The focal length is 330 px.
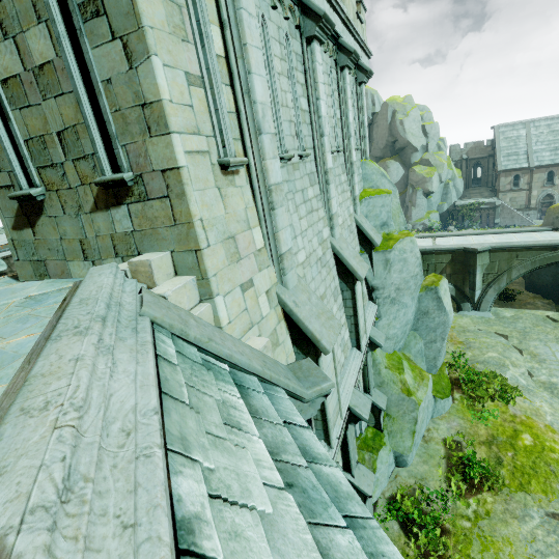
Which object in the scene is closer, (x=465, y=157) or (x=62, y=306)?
(x=62, y=306)

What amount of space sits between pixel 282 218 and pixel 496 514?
1150 centimetres

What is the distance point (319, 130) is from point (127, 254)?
5440 mm

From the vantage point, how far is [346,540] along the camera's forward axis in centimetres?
190

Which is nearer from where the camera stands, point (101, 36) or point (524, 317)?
point (101, 36)

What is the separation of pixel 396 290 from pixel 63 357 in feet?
38.2

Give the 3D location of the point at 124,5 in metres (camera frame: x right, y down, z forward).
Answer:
(-1.47, -2.63, 3.31)

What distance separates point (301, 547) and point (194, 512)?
67 centimetres

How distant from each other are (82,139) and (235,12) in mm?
2571

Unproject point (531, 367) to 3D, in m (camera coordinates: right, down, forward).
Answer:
(13.26, 4.64, 16.62)

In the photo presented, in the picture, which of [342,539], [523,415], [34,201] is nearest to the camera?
[342,539]

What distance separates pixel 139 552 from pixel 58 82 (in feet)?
15.4

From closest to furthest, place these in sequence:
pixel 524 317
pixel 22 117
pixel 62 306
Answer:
1. pixel 62 306
2. pixel 22 117
3. pixel 524 317

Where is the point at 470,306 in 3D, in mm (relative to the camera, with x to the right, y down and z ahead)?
(13385, 1897, 22433)

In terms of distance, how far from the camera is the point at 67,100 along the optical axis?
13.1 ft

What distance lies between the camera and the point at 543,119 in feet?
145

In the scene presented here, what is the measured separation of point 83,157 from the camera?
4211 millimetres

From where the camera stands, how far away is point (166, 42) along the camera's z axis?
3.56 m

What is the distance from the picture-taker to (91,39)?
3.59 meters

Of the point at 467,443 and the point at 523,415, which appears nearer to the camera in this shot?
the point at 467,443

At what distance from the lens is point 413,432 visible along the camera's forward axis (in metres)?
11.6

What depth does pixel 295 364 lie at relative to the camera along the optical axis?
4528 millimetres

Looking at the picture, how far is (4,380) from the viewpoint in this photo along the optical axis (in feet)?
8.29
